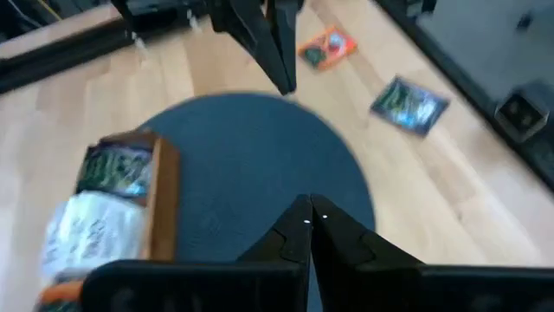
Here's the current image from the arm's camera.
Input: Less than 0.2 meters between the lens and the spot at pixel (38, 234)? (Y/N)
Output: N
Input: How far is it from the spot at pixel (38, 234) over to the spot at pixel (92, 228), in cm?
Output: 16 centimeters
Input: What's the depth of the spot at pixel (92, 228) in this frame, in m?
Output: 0.27 meters
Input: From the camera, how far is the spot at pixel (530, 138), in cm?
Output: 29 centimeters
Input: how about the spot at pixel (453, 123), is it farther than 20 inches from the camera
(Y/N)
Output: N
